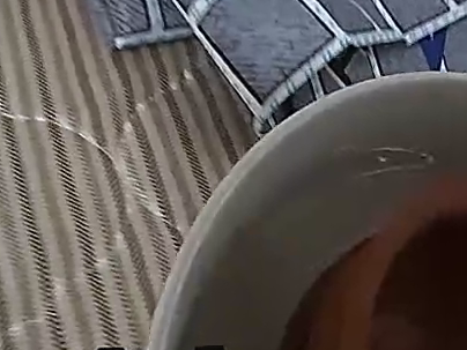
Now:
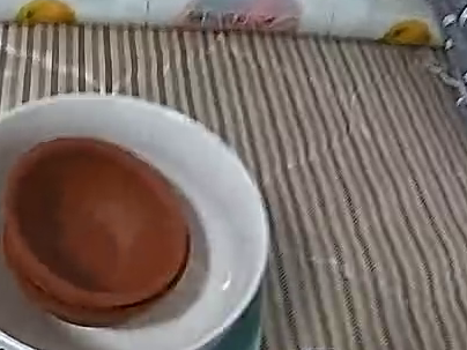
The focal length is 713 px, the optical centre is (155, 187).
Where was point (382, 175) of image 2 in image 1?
out of view
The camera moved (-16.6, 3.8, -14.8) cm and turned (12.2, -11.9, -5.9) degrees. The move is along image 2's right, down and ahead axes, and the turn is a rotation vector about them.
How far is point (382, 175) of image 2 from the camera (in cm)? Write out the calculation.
In image 1: out of view, so can't triangulate
Estimated depth ≈ 39.5 cm
